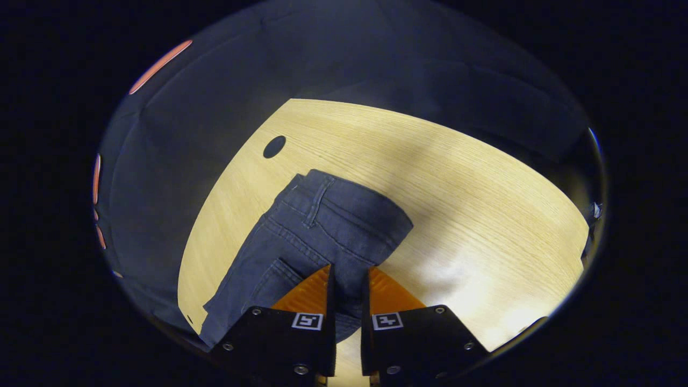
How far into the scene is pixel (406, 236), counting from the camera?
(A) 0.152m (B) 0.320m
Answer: A
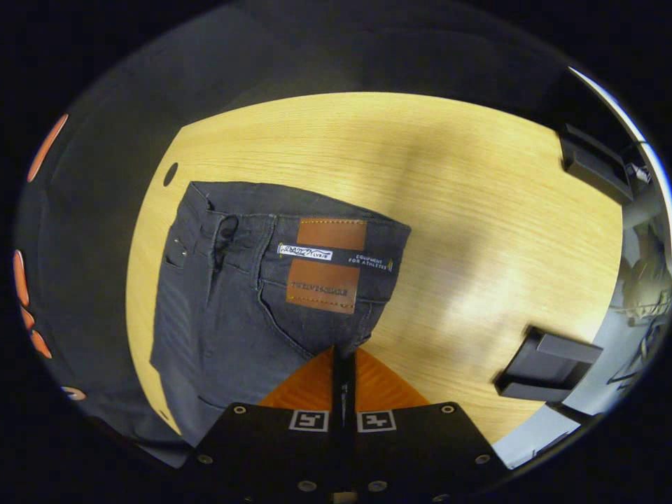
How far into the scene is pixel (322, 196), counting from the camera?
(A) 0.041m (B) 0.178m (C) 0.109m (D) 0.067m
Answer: B
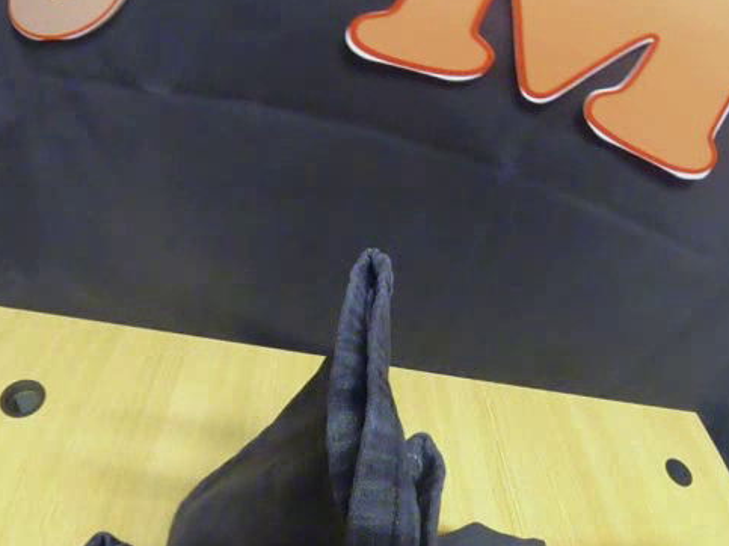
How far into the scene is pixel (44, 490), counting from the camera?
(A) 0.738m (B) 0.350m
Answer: B
